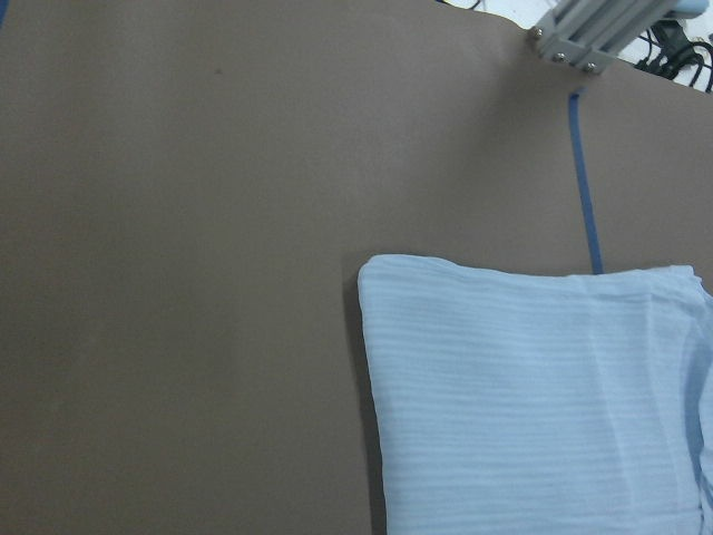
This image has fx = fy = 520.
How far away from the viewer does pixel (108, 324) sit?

0.250 m

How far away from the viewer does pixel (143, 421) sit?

0.241 m

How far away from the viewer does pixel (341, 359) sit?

0.285 m

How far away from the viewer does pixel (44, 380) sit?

0.233 m

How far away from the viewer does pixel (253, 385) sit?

0.264 m

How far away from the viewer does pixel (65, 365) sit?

0.238 m

